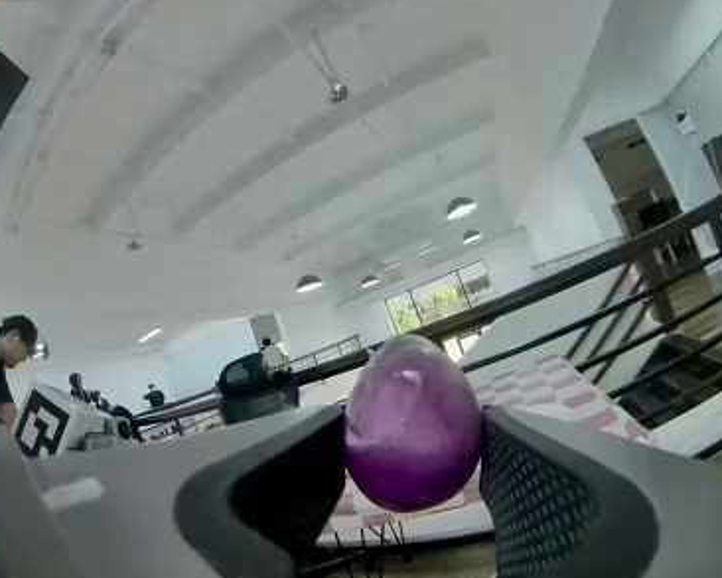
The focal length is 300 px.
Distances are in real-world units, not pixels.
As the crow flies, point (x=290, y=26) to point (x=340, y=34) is 0.53m.
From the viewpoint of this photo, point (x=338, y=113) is 3.63m away.
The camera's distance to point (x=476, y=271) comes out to 6.61m.
